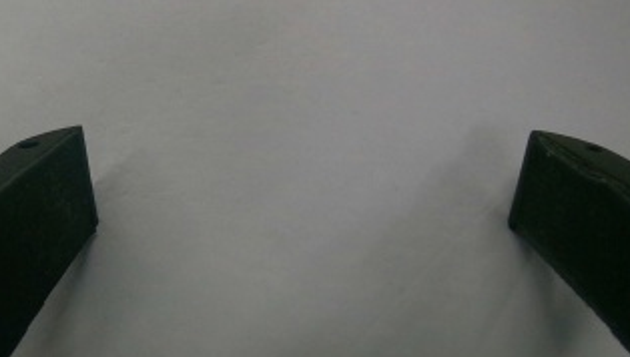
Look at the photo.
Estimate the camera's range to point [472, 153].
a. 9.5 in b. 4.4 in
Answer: b. 4.4 in
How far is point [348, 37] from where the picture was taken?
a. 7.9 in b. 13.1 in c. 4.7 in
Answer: c. 4.7 in
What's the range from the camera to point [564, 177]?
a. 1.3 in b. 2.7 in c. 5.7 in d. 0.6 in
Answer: b. 2.7 in
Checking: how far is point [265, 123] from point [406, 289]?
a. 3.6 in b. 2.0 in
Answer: b. 2.0 in
